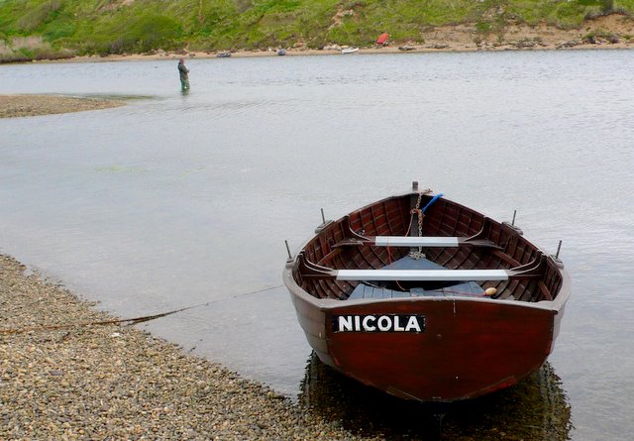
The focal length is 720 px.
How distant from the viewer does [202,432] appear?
744 cm

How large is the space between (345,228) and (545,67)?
58.7 meters

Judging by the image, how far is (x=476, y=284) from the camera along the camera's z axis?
9883 millimetres

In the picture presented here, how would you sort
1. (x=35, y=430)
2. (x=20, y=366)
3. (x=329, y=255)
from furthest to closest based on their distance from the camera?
(x=329, y=255) → (x=20, y=366) → (x=35, y=430)

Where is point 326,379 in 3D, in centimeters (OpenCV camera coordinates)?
(12, 203, 920)

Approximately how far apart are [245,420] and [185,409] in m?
0.68

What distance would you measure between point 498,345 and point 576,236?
9.00 metres

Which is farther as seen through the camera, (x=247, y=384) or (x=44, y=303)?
(x=44, y=303)

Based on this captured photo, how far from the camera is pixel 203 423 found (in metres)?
7.64

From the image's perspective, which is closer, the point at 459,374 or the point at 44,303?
the point at 459,374

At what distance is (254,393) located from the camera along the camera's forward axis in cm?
868

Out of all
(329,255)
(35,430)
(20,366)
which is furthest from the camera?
(329,255)

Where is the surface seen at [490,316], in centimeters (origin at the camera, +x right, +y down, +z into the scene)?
(168, 93, 693)

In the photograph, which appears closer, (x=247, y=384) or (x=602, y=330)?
(x=247, y=384)

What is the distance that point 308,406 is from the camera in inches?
333

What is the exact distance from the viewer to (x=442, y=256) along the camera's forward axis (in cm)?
1143

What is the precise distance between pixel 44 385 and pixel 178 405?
5.00ft

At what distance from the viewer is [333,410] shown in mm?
8336

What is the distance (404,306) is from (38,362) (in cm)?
474

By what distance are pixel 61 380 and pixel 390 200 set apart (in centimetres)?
628

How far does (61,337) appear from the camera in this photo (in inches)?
394

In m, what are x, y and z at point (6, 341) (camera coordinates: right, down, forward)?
(-4.15, 1.61, 9.58)

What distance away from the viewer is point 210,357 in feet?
32.6
